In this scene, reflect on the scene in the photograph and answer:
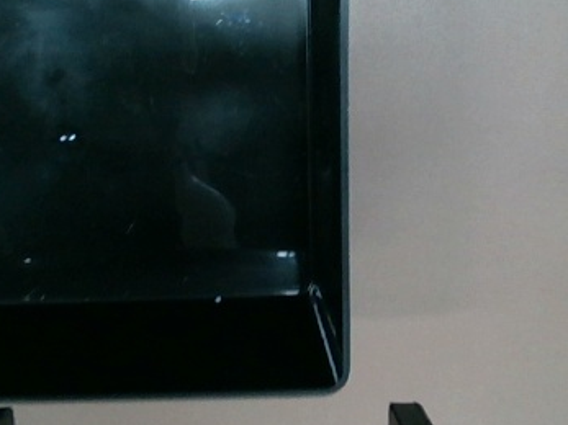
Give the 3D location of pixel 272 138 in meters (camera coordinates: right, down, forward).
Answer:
(-0.007, -0.046, 0.391)

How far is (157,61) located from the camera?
37.2cm

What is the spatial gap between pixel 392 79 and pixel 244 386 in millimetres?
196

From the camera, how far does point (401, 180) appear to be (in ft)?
1.313

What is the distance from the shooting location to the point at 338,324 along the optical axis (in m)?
0.338

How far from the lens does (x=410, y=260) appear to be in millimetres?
418

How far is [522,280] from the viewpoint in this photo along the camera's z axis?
16.73 inches

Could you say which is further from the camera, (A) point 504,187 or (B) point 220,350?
(A) point 504,187

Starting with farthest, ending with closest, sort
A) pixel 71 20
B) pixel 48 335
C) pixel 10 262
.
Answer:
pixel 10 262 → pixel 48 335 → pixel 71 20

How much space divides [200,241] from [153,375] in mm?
96

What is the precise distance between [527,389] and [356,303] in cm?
13.8

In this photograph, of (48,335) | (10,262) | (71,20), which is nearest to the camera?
(71,20)

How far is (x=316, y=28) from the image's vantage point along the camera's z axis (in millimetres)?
355

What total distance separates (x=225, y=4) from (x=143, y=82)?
0.068 meters

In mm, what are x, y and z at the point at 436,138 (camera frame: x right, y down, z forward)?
(93, -46, 392)

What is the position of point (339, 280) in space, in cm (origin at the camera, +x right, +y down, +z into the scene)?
(2.8, 3.5, 33.0)

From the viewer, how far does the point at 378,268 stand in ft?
1.375

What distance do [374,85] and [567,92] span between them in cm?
11.6

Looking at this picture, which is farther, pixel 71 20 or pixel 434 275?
pixel 434 275

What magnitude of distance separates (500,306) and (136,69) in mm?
280

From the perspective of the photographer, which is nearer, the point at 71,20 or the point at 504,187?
the point at 71,20

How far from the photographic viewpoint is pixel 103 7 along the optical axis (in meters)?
0.361

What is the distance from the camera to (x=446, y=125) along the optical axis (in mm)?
390
